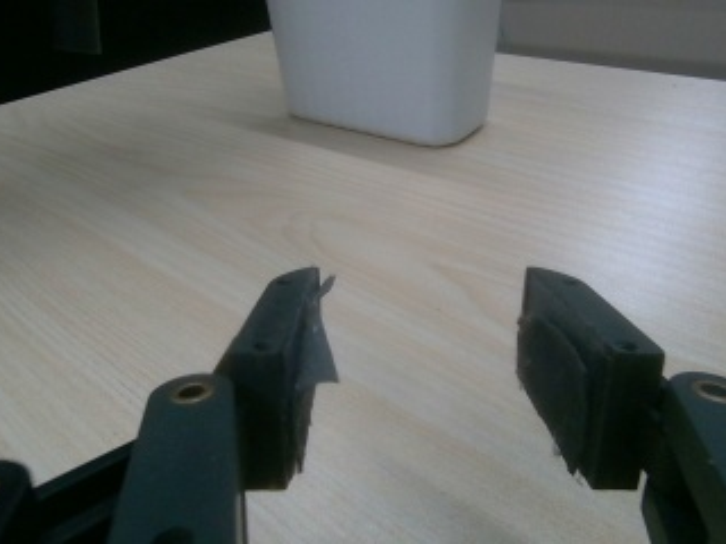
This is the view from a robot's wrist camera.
- how far away is the surface at (173, 207) from the camera in this shot
(in m)
- I'd estimate 0.269 m.
- Is it the surface at (150, 345) or the surface at (461, 241) that's closer to the camera?
- The surface at (150, 345) is closer to the camera.
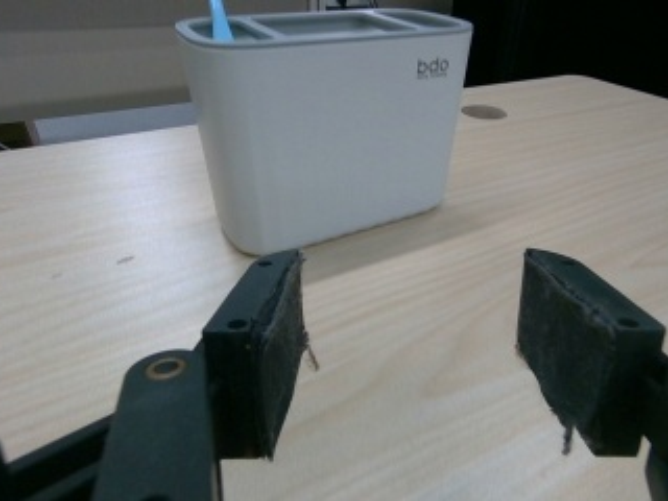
- how far away is the surface at (658, 307) from the camera in this shot
(in m)
- I'd estimate 0.218 m.
- Is it the surface at (307, 161) or the surface at (335, 416) that's closer to the camera?
- The surface at (335, 416) is closer to the camera.
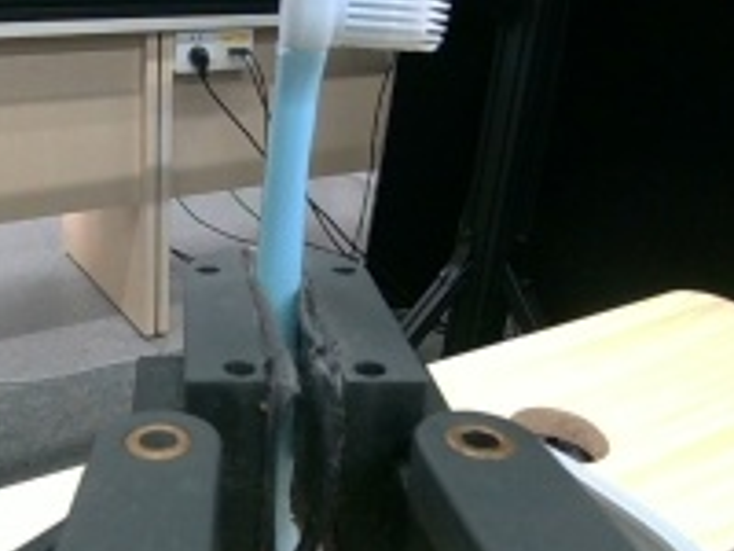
- how far away is the surface at (522, 229) from the camera in this shot
(in m)
- I'd estimate 1.536 m.
- Is it the surface at (552, 317) or the surface at (376, 93) that's closer to the camera?
- The surface at (552, 317) is closer to the camera.
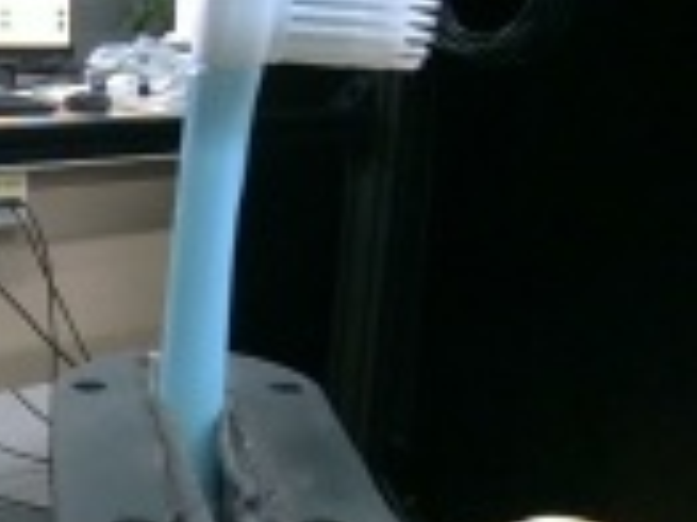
- how far away is the surface at (364, 428) from the camera in this shot
(in m)
- I'd estimate 1.559 m.
- Is it the surface at (353, 327) or the surface at (93, 151) that's closer to the camera?
- The surface at (93, 151) is closer to the camera.
